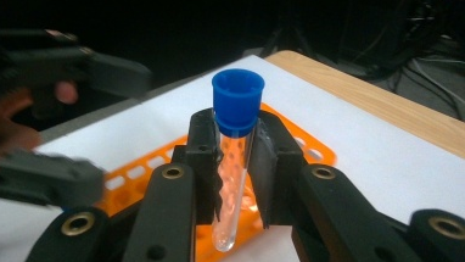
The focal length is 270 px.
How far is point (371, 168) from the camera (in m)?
0.300
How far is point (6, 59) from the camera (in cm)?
15.1
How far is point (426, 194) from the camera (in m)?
0.269
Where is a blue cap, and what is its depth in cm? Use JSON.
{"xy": [237, 84], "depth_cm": 7.6}
